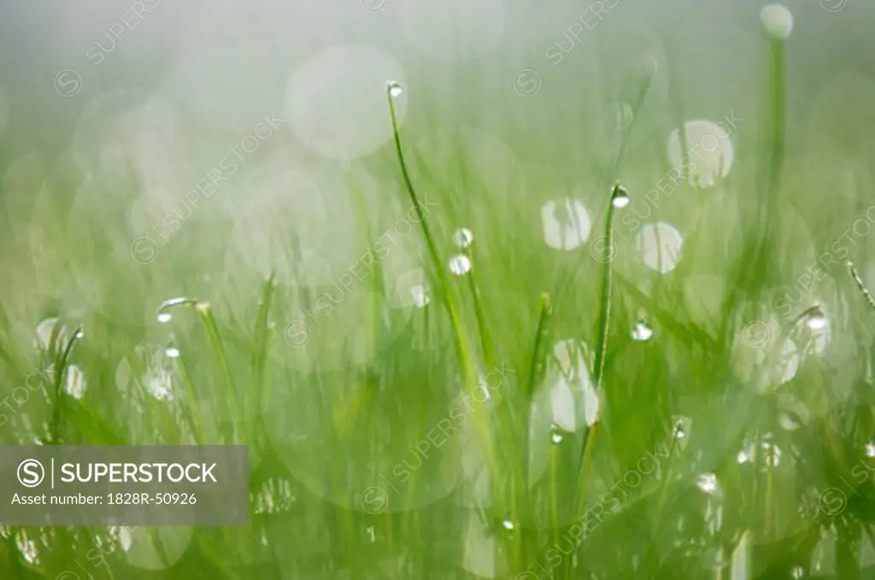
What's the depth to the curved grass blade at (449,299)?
12.1 centimeters

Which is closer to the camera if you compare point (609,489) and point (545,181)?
point (609,489)

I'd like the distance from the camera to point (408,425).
12.9 centimeters

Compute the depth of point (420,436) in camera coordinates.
12.8 centimeters

